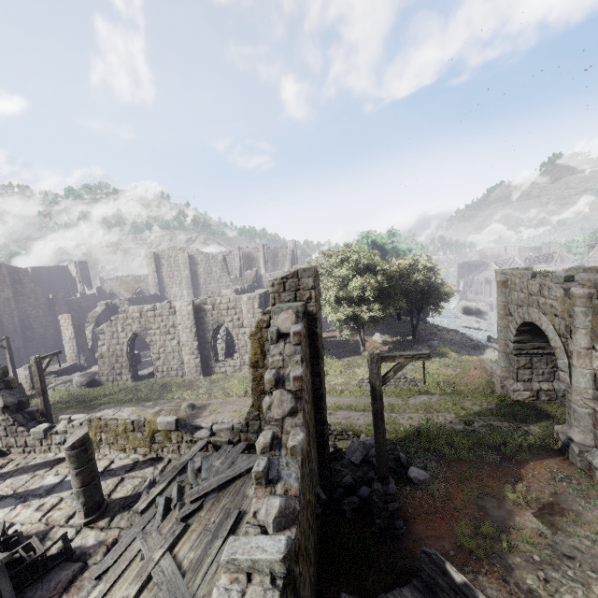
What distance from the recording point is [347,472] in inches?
396

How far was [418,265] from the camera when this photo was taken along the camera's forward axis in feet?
95.2

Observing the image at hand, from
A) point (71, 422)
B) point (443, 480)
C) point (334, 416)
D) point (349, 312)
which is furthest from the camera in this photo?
point (349, 312)

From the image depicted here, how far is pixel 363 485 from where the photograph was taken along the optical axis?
9344 mm

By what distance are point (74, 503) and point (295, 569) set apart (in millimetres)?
7467

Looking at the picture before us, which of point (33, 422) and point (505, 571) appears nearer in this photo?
point (505, 571)

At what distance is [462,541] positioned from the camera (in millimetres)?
7164

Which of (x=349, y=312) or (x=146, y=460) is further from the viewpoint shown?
(x=349, y=312)

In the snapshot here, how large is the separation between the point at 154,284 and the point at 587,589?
152ft

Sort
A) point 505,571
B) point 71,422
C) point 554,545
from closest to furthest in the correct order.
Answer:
point 505,571
point 554,545
point 71,422

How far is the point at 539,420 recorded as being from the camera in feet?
40.0

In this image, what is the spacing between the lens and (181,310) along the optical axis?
2184 cm

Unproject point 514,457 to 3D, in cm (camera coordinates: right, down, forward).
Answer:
(729, 536, 1012)

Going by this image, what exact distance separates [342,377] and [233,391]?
280 inches

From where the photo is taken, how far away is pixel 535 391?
45.4ft

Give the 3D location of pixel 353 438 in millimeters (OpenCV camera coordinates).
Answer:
(2169, 5544, 11867)

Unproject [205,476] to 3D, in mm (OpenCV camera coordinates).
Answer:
(-2387, 4502, 7602)

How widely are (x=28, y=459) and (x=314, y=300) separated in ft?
37.9

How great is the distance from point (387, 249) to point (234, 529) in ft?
123

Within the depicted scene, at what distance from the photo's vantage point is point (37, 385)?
1345 centimetres

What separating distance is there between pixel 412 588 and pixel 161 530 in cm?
529

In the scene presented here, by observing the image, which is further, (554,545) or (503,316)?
(503,316)

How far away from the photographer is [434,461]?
34.2 feet
